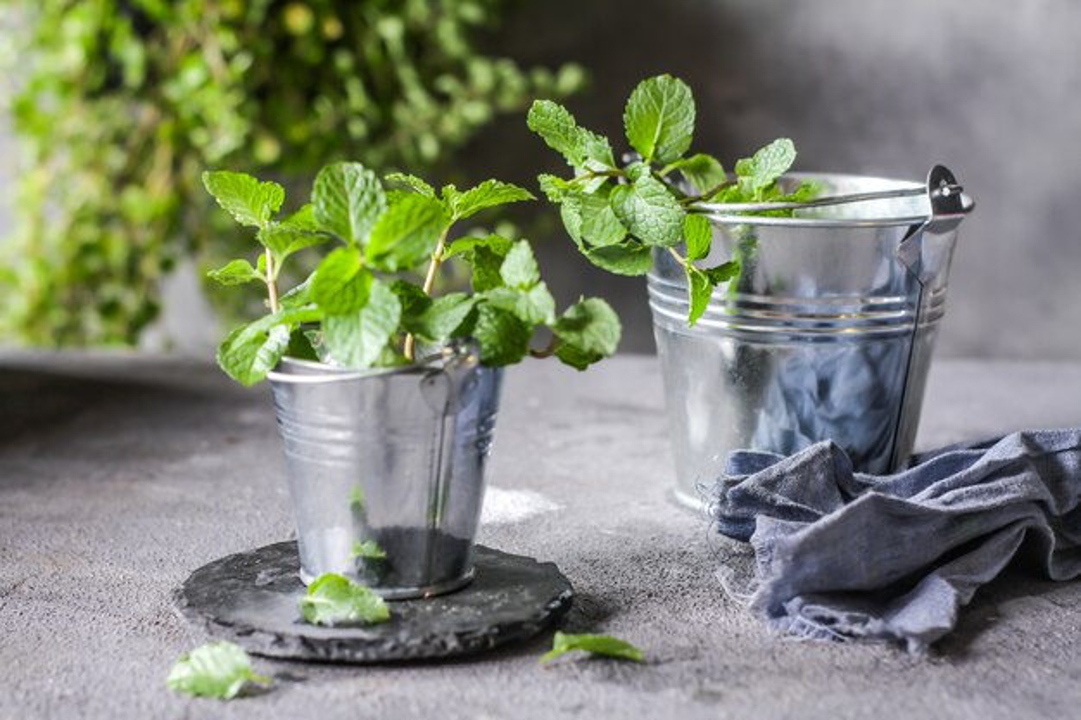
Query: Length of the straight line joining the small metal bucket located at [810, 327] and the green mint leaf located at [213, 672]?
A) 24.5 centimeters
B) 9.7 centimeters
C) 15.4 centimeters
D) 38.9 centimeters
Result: A
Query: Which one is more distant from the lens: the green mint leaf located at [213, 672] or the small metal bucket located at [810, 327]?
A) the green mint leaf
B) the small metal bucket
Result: B
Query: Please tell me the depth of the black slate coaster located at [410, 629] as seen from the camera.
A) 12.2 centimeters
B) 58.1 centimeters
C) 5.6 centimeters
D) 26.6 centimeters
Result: B
